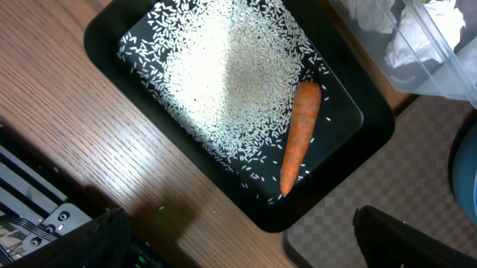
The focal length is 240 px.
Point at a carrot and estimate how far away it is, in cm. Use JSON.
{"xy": [307, 101], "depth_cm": 24.8}
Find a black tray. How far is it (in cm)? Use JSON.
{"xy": [345, 144], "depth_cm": 29.1}
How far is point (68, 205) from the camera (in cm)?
23.8
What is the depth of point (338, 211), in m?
0.31
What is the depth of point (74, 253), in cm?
6.6
